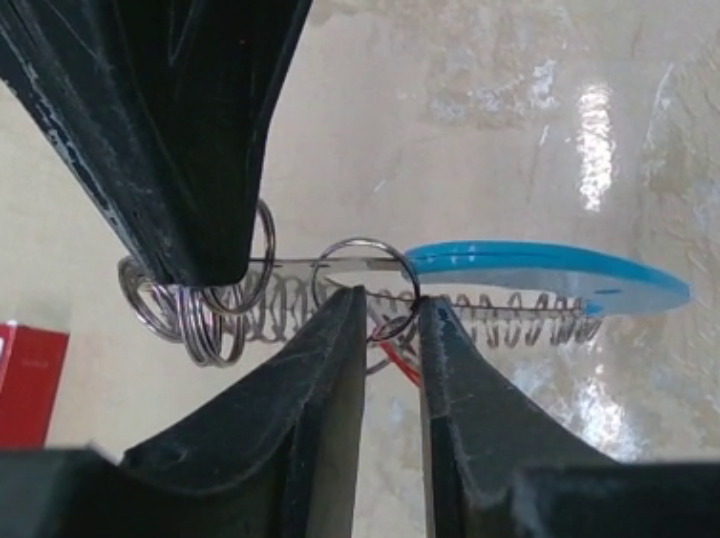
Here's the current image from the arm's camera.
[INFO] L/R offset from the gripper to the red box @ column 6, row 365 (centimeters): left by 25
[INFO] fingertip plane to the red box (centimeters): 14
